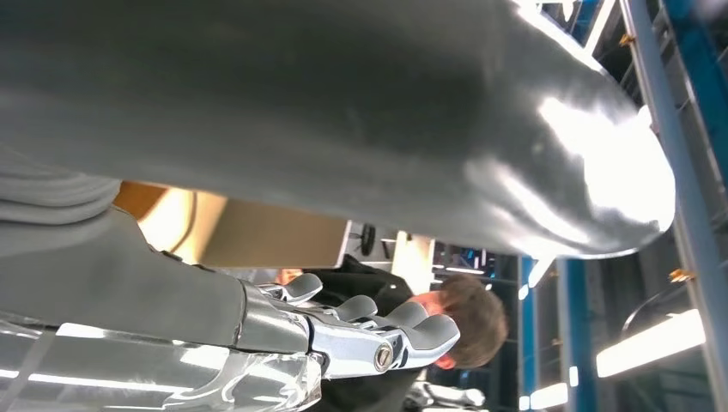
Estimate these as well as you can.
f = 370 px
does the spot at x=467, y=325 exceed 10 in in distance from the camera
yep
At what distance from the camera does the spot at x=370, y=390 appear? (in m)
about 0.807 m
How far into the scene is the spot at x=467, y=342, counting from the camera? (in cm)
about 81.3 cm
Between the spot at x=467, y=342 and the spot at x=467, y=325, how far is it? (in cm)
about 4.1 cm
